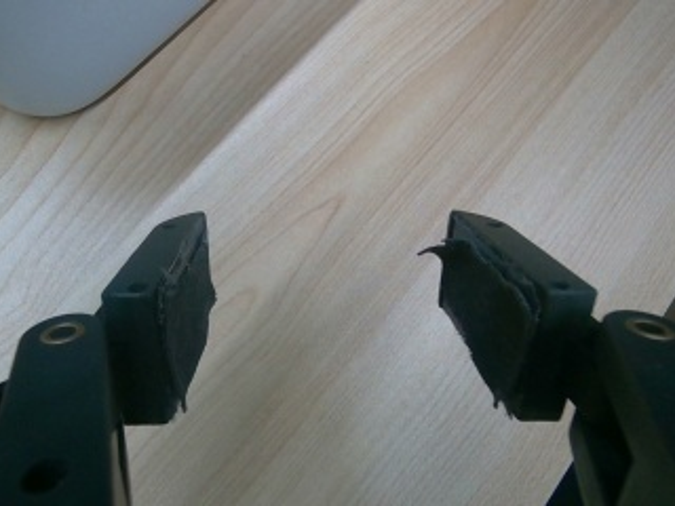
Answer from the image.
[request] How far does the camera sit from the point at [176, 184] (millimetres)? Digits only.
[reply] 169
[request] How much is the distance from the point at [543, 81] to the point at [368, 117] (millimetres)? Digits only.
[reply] 80
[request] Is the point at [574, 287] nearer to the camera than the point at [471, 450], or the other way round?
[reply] point at [574, 287]
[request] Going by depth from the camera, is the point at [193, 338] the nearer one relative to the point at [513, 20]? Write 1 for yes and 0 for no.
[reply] 1
